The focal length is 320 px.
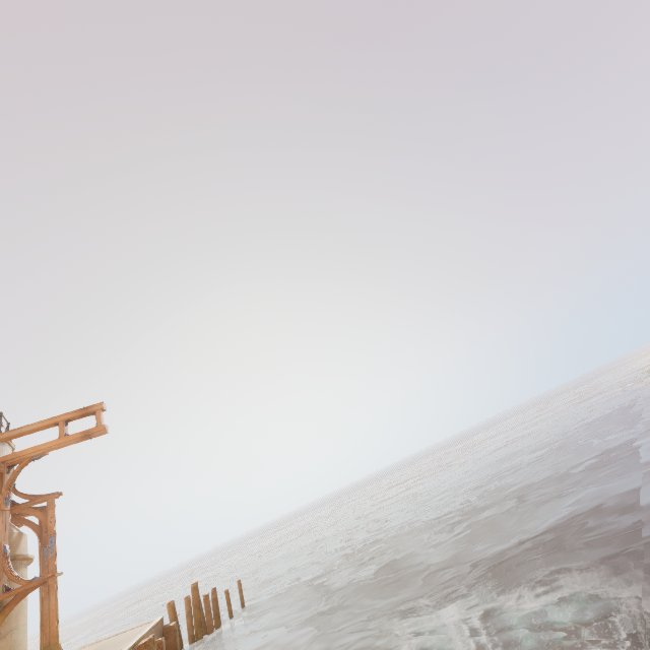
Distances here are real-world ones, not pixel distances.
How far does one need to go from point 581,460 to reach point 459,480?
1482 centimetres

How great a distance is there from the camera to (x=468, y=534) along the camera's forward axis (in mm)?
14016

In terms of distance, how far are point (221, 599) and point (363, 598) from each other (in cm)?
2102

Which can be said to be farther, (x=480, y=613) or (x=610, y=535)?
(x=610, y=535)

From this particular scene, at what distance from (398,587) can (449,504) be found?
12034 millimetres

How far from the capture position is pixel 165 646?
10242mm

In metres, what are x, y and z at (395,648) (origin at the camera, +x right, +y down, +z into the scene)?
(1.76, 8.05, 8.09)

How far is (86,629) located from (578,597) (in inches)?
3818

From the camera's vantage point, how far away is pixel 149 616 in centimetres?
3741

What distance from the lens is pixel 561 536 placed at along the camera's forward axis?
388 inches

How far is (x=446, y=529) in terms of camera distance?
16375 mm

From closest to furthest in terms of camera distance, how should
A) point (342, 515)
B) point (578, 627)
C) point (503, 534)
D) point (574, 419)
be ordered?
point (578, 627)
point (503, 534)
point (574, 419)
point (342, 515)

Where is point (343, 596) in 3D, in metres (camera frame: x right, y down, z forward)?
(0.79, 11.38, 13.61)

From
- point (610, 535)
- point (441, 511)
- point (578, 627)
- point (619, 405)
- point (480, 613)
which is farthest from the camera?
point (619, 405)

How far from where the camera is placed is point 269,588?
22156 millimetres

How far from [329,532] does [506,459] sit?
21.1 metres

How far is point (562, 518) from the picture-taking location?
11.2m

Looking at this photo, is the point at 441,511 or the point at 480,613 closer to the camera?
the point at 480,613

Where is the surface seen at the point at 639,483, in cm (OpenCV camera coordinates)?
(1065, 539, 1102)

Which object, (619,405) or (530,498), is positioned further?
(619,405)

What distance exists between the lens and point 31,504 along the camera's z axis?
10.8 meters

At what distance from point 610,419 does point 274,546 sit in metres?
49.2

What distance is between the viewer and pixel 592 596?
6535 mm
